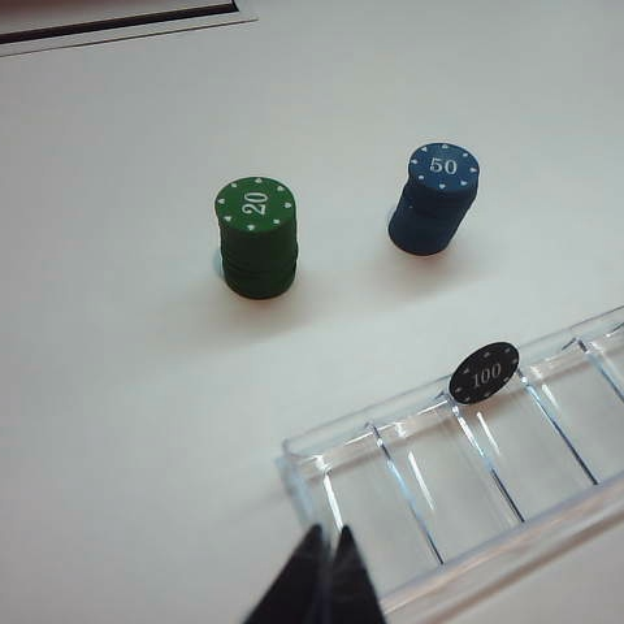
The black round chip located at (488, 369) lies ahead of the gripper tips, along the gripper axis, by 0.167m.
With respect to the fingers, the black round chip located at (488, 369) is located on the right.
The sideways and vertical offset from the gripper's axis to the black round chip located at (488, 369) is 0.056m right and 0.079m down.
